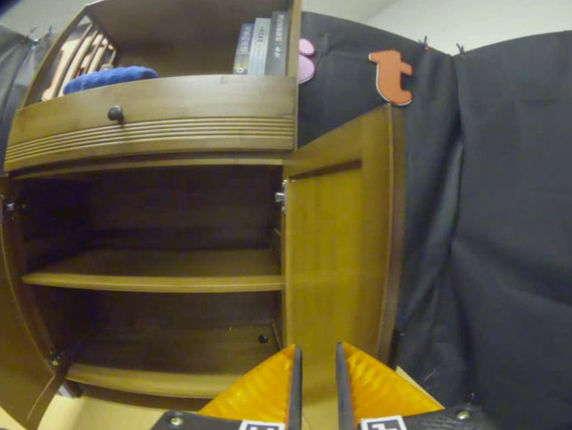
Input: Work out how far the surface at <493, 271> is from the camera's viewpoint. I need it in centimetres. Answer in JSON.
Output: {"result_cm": 75.6}
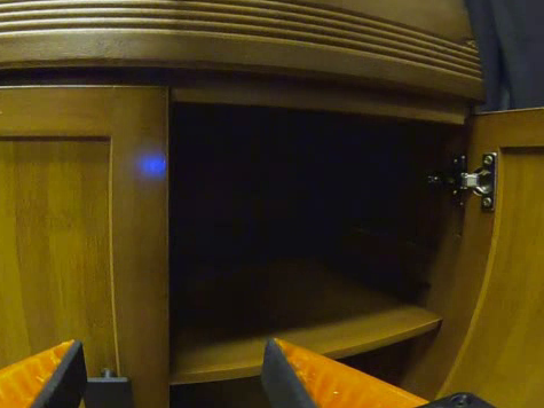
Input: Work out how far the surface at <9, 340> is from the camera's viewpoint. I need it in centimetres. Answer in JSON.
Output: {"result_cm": 17.2}
